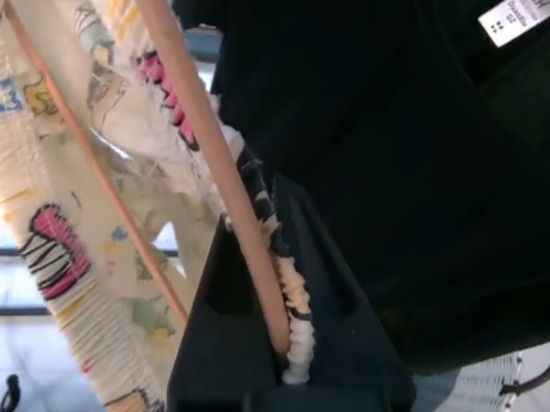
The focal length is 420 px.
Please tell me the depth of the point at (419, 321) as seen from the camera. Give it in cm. About 43.8 centimeters
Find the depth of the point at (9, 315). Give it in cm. About 94.2 centimeters
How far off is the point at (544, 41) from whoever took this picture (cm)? About 23.2 centimeters
